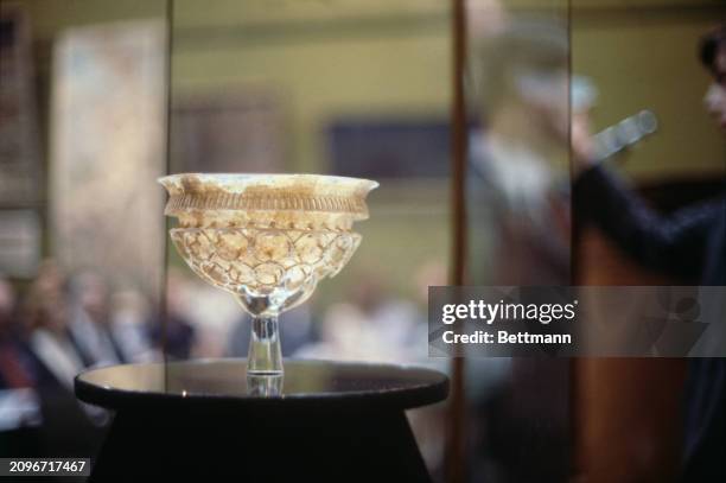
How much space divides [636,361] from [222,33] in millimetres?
3431

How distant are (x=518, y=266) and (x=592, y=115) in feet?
1.40

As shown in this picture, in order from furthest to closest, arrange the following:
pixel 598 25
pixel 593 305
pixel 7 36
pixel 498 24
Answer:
1. pixel 7 36
2. pixel 598 25
3. pixel 498 24
4. pixel 593 305

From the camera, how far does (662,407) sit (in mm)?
2412

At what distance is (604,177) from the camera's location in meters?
2.29

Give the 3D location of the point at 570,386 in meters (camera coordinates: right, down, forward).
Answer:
(0.42, 0.29, 1.89)

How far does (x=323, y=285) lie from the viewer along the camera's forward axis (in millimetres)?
4613

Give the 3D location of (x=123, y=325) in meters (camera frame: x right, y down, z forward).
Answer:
(-1.09, 0.39, 4.31)

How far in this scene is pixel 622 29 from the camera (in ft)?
12.2

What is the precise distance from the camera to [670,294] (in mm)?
1897

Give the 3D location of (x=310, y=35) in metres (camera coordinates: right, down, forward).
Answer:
(-0.30, -1.16, 5.28)

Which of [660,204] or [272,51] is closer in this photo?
[660,204]

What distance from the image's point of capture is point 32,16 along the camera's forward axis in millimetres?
4129

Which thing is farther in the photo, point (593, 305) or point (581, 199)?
point (581, 199)

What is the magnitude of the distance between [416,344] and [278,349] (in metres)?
3.03

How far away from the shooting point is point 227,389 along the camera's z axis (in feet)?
4.23

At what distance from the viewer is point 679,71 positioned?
2629 mm

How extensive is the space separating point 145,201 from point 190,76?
0.87 meters

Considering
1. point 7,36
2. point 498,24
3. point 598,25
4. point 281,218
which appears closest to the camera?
point 281,218

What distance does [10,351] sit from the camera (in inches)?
134

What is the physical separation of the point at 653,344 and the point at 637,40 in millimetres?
2347

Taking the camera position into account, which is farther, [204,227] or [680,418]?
[680,418]

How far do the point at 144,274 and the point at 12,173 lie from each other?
97 cm
